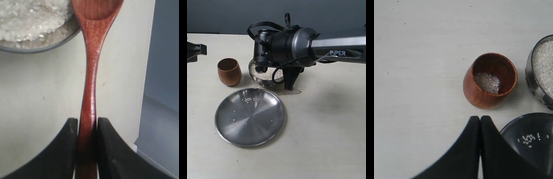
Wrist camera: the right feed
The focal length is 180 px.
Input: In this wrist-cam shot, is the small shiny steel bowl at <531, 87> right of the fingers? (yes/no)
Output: yes
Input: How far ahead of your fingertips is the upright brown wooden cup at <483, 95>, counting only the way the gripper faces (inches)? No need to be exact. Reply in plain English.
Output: Roughly 5 in ahead of the tips.
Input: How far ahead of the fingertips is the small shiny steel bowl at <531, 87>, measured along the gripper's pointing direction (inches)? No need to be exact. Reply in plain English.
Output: 7 in along the approach axis.
